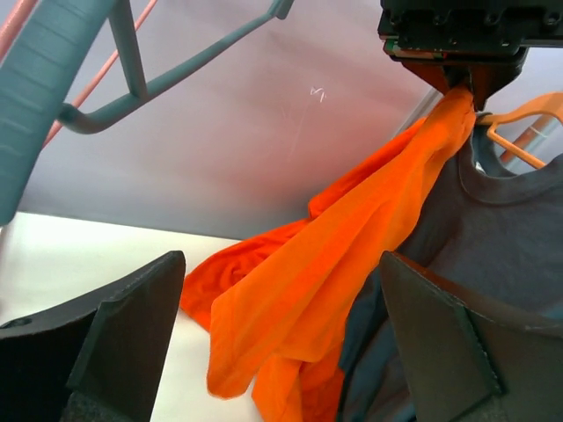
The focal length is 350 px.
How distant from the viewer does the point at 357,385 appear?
427 millimetres

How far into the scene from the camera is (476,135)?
41.7 centimetres

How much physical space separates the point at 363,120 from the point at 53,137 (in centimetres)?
43.8

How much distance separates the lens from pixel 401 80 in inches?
20.01

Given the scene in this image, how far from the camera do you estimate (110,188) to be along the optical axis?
0.51 meters

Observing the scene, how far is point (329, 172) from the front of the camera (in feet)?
2.00

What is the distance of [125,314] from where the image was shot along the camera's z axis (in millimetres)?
95

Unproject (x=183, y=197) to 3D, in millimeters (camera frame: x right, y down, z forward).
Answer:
(-165, -28, 560)

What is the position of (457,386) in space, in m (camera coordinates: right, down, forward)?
(0.043, 0.042, 0.084)

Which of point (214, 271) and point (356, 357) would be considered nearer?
point (356, 357)

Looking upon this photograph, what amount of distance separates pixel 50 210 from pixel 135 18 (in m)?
0.30

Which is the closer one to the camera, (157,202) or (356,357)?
(356,357)

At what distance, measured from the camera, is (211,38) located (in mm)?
401

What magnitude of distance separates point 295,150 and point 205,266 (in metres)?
0.23

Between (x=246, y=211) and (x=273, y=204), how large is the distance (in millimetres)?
49

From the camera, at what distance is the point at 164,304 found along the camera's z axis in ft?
0.41

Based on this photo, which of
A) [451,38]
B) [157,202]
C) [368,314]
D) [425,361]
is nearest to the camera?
[425,361]

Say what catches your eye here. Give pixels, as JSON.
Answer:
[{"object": "orange t-shirt", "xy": [343, 264]}]
